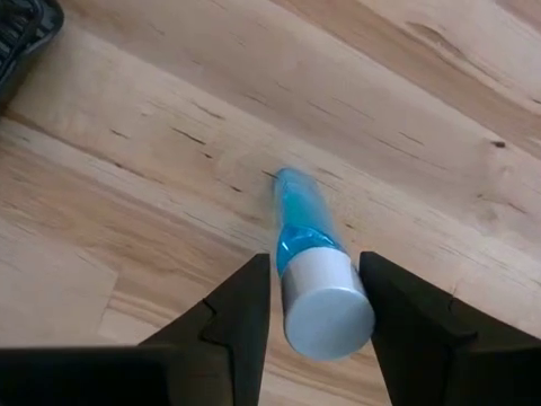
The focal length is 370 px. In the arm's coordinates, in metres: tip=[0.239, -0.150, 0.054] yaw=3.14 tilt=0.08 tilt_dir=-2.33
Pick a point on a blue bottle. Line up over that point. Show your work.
Blue bottle: pixel (327, 306)
Spot straight below the gripper: (321, 264)
Gap right in the picture ~ -0.003 m
Gap up in the picture ~ 0.003 m
Picture right, in the arm's axes = (cos(yaw), sin(yaw)) = (cos(3.14), sin(3.14)) = (-1.000, 0.002)
Picture up, in the arm's axes = (-sin(yaw), cos(yaw)) = (-0.002, -1.000)
Move = gap right * picture right + gap up * picture up = -0.003 * (-1.000, 0.002) + 0.003 * (-0.002, -1.000) = (0.003, -0.003) m
Target = tip + move = (0.239, -0.150) + (0.003, -0.003) = (0.242, -0.153) m
Distance to move = sqrt(0.003**2 + (-0.003)**2) = 0.004 m
Lined up before the move (within 0.02 m)? 0.004 < 0.02, so yes
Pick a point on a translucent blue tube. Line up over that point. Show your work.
Translucent blue tube: pixel (296, 195)
Spot straight below the gripper: (321, 264)
Gap right in the picture ~ -0.005 m
Gap up in the picture ~ 0.013 m
Picture right, in the arm's axes = (cos(yaw), sin(yaw)) = (cos(3.14), sin(3.14)) = (-1.000, 0.002)
Picture up, in the arm's axes = (-sin(yaw), cos(yaw)) = (-0.002, -1.000)
Move = gap right * picture right + gap up * picture up = -0.005 * (-1.000, 0.002) + 0.013 * (-0.002, -1.000) = (0.005, -0.013) m
Target = tip + move = (0.239, -0.150) + (0.005, -0.013) = (0.244, -0.163) m
Distance to move = sqrt(0.005**2 + (-0.013)**2) = 0.014 m
Lined up before the move (within 0.02 m)? 0.014 < 0.02, so yes
